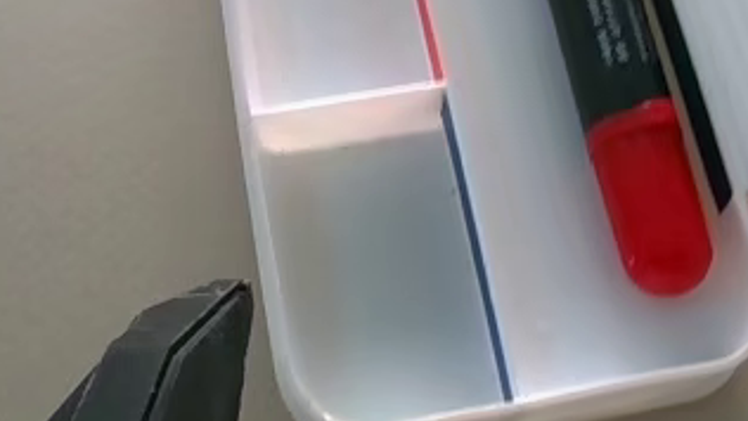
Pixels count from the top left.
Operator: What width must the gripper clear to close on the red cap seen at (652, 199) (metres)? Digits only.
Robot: 0.016
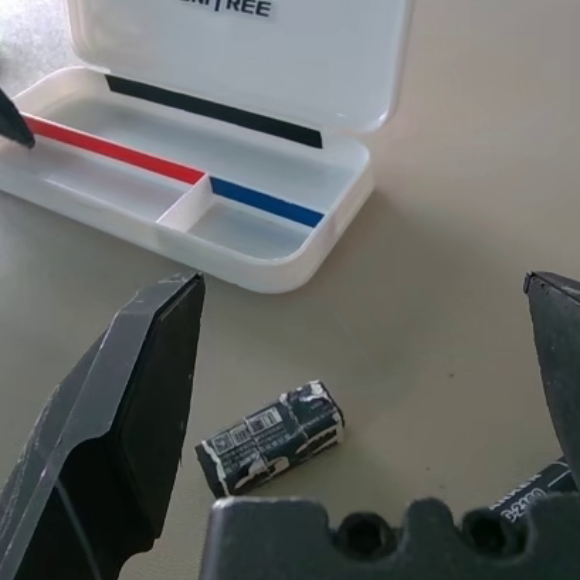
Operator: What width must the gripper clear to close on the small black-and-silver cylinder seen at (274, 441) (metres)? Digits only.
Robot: 0.019
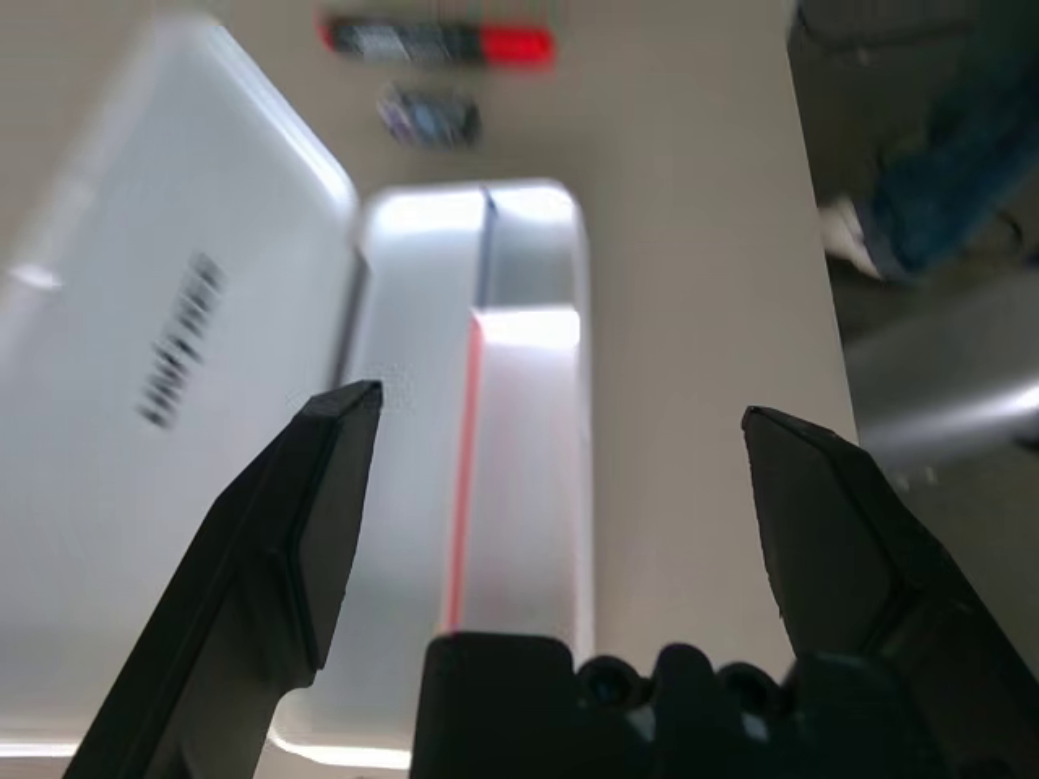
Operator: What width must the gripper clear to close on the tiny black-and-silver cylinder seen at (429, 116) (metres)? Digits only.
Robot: 0.024
